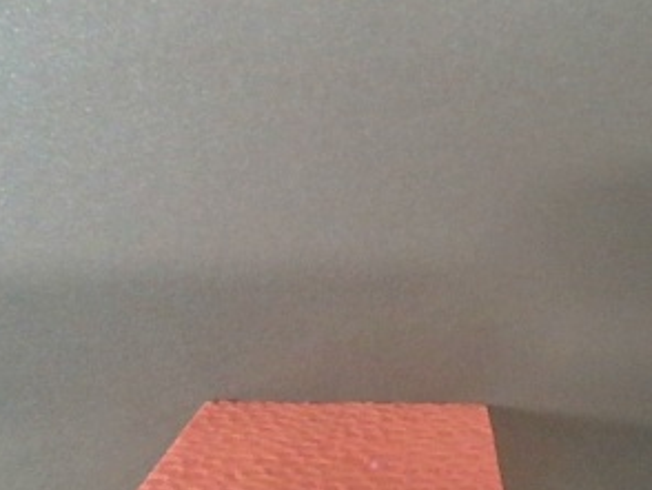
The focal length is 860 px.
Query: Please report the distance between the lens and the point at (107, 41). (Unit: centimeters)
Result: 17.2 cm
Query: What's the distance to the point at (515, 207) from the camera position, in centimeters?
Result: 16.7 cm
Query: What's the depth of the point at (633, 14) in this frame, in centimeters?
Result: 15.9 cm
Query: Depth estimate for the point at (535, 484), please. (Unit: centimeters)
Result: 17.4 cm
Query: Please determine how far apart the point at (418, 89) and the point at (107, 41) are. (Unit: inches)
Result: 2.4 in
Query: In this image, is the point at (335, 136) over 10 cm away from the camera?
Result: yes
